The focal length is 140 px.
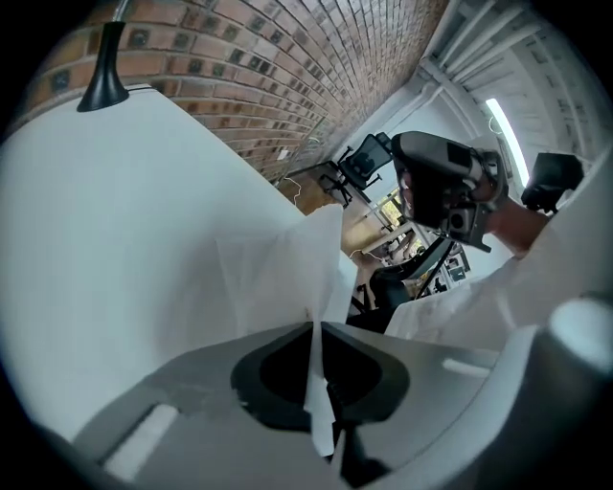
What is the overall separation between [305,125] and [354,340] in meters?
1.296

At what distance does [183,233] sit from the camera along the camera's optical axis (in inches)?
3.40

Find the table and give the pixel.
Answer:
(115,239)

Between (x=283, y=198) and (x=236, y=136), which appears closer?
(x=283, y=198)

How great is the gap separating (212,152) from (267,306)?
7.32 inches

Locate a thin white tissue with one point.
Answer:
[279, 272]

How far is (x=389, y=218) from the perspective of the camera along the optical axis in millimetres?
3057

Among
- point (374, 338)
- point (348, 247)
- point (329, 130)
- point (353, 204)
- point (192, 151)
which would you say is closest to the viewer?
point (374, 338)

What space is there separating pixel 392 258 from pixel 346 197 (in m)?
1.497

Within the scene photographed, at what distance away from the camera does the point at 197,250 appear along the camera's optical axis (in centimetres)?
8.9

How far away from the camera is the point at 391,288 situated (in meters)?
0.925

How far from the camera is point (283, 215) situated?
159 millimetres

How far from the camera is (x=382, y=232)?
283.0 cm

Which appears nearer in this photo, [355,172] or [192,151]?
[192,151]

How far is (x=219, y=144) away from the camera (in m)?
0.146

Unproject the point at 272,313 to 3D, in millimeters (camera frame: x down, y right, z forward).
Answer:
(55, -33, 117)

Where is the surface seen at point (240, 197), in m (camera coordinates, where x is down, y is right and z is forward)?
(-0.054, -0.071, 0.134)

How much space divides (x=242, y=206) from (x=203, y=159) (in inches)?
3.08

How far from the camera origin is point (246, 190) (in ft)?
0.466
